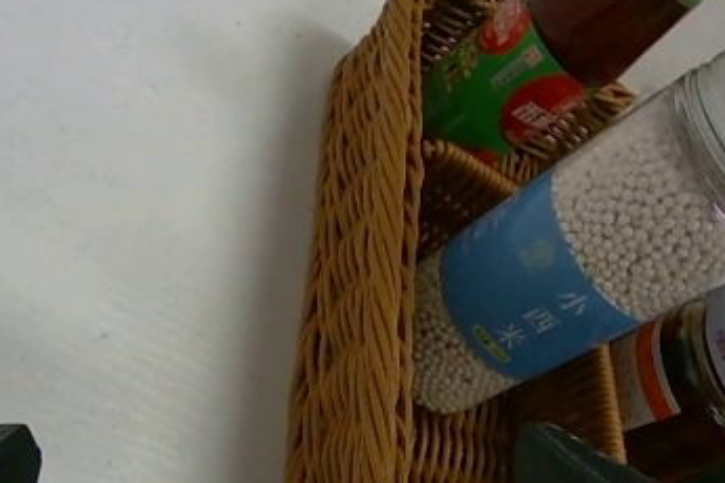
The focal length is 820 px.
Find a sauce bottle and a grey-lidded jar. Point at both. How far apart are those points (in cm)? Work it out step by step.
Sauce bottle: pixel (604, 3), depth ≈ 30.0 cm
Grey-lidded jar: pixel (717, 177), depth ≈ 21.3 cm
Offset across the image ≈ 8.3 cm
Depth offset = 30.0 - 21.3 = 8.7 cm
Straight-line distance = √(offset across the image² + depth offset²) = √(8.3² + 8.7²) = 12.0 cm
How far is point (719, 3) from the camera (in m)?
0.548
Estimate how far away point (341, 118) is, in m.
0.350
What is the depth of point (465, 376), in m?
0.292
